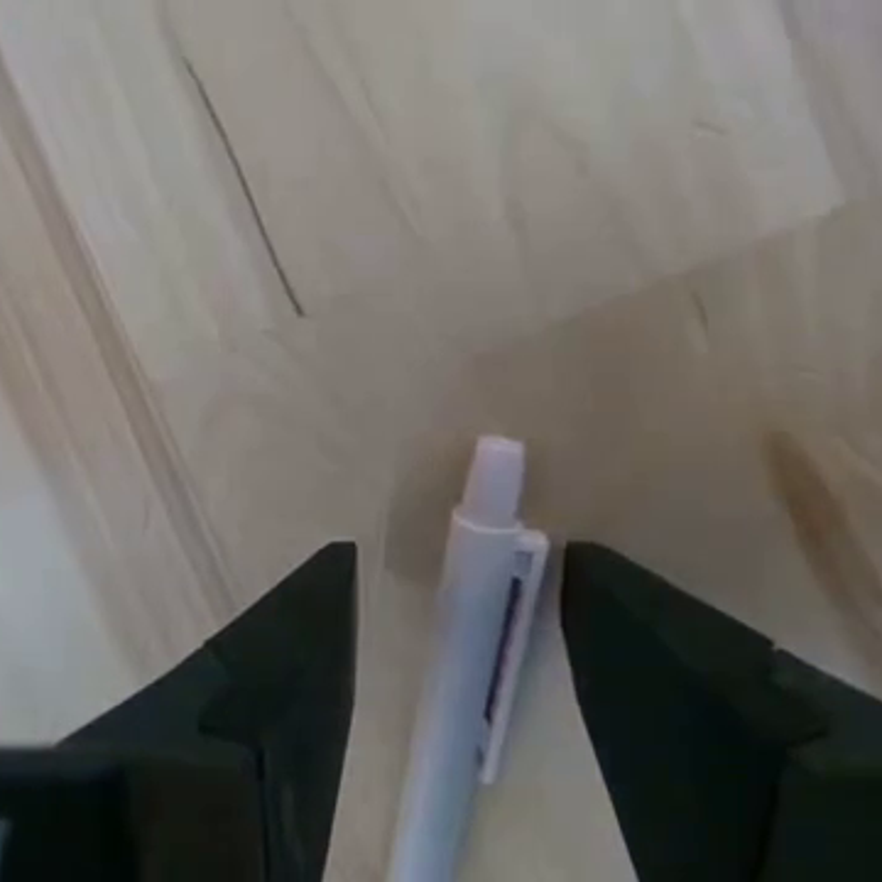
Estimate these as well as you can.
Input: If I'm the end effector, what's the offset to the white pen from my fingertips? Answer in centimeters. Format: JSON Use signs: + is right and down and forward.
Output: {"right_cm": 0.1, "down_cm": 0.1, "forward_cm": -1.1}
